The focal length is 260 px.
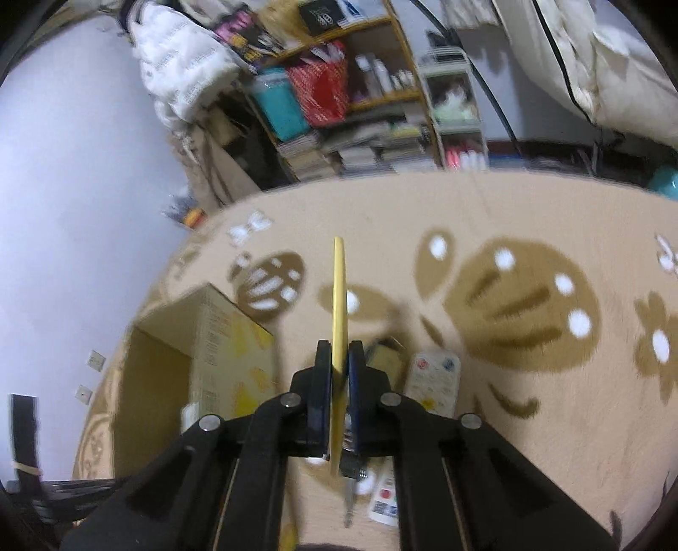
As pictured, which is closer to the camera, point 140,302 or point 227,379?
point 227,379

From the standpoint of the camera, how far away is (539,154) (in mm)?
871

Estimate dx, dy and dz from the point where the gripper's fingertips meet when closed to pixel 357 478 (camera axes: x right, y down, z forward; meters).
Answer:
(0.015, 0.122, 0.037)

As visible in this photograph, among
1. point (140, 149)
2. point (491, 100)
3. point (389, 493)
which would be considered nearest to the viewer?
point (389, 493)

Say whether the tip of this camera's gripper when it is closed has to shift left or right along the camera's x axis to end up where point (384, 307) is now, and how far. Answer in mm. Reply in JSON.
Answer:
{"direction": "right", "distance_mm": 46}

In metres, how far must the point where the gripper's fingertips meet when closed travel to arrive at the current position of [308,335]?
0.147

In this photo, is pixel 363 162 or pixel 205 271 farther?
pixel 363 162

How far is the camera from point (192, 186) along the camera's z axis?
1071mm

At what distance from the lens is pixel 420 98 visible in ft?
2.425

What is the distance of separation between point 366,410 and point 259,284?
0.977 ft

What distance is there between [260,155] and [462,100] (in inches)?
37.83

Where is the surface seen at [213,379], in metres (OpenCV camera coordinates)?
(-0.091, 0.072, 0.166)

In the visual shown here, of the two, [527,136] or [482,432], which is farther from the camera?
[527,136]

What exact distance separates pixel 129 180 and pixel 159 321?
119.5 centimetres

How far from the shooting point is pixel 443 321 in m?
0.225

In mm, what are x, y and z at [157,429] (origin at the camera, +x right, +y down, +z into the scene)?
(-201, 165, 204)

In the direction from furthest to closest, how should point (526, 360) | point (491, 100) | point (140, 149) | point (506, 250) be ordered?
point (140, 149)
point (491, 100)
point (506, 250)
point (526, 360)

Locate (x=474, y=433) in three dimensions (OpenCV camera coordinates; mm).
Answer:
(37, 42, 55)

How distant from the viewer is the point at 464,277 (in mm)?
239

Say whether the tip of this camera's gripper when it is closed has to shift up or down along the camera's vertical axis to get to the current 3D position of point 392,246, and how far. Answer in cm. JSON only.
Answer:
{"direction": "up", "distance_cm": 7.8}

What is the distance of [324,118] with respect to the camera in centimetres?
82.6

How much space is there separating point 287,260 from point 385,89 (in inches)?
35.75

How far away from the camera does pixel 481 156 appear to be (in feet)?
2.802

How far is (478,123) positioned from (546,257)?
29.95 inches

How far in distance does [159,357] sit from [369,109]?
1038 millimetres

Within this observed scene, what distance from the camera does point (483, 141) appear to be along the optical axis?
810mm

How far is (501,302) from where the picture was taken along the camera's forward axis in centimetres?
20.8
